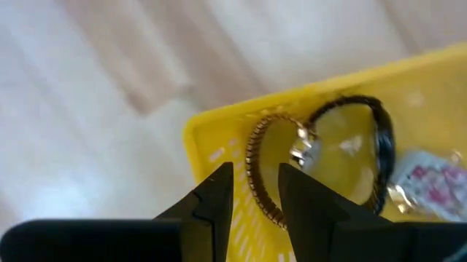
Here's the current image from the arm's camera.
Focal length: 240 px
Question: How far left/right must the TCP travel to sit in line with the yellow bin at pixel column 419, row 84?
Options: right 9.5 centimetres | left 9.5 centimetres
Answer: right 9.5 centimetres

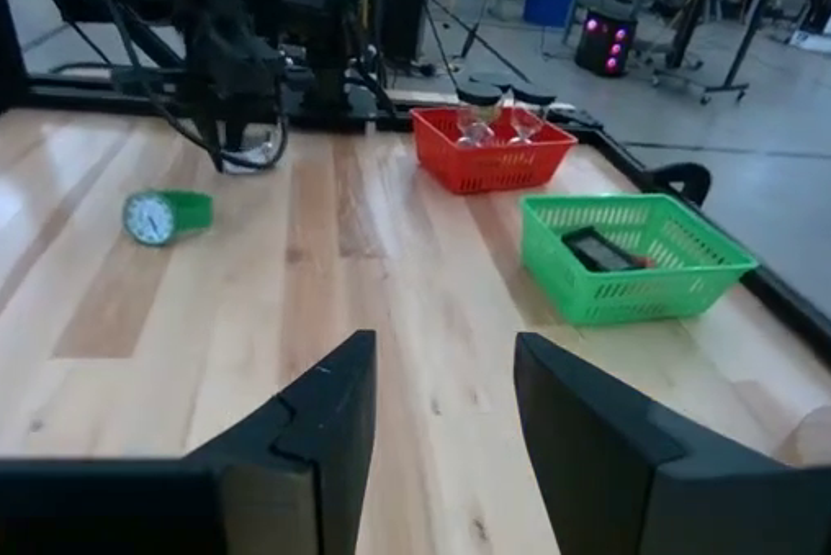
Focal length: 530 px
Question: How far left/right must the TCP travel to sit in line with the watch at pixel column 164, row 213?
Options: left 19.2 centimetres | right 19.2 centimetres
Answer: left 19.2 centimetres

